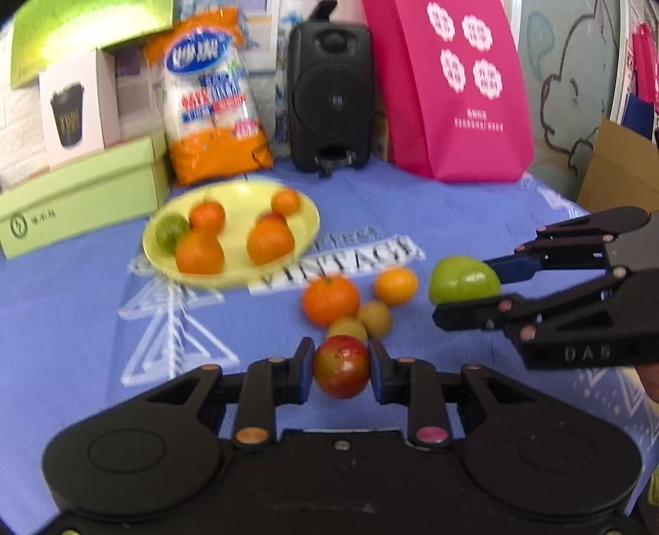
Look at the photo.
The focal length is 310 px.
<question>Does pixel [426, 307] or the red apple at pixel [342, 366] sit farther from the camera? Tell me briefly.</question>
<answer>Pixel [426, 307], I'd say.</answer>
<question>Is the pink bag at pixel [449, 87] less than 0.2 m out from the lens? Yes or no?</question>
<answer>No</answer>
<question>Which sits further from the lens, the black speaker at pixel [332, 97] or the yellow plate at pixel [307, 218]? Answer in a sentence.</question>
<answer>The black speaker is the more distant one.</answer>
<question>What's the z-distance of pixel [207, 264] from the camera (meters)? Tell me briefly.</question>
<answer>Approximately 0.239 m.</answer>
